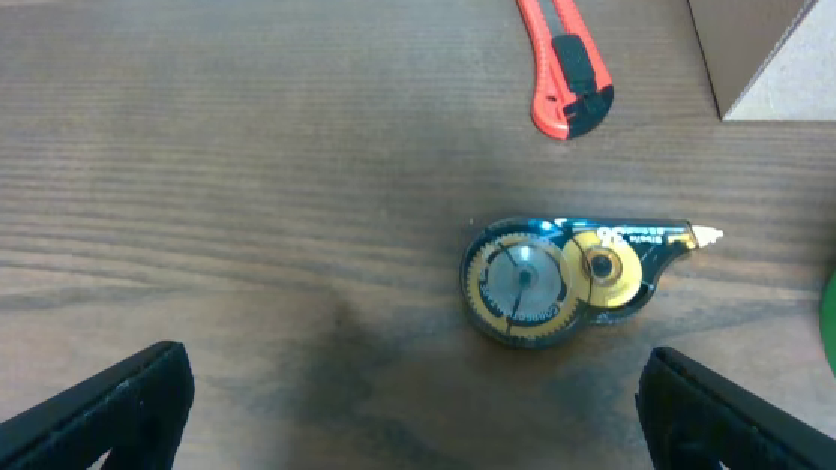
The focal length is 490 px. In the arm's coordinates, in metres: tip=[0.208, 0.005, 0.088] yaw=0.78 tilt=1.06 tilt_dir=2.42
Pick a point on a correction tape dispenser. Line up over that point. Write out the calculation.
Correction tape dispenser: at (559, 278)
Where the gripper would land: (442, 443)
Offset right in the image: about 0.046 m
Offset up in the image: about 0.052 m
Image right, in the arm's axes = (cos(yaw), sin(yaw)) = (cos(0.78), sin(0.78)) = (0.711, 0.703)
Image up, in the arm's axes = (-sin(yaw), cos(yaw)) = (-0.703, 0.711)
Move = offset right * image right + offset up * image up = 0.046 * (0.711, 0.703) + 0.052 * (-0.703, 0.711) = (-0.004, 0.069) m
New position = tip + move = (0.208, 0.005) + (-0.004, 0.069) = (0.204, 0.074) m
Length of the move = sqrt((-0.004)^2 + 0.069^2) = 0.069 m
Lined up before the move (within 0.02 m)? 0.069 >= 0.02, so no
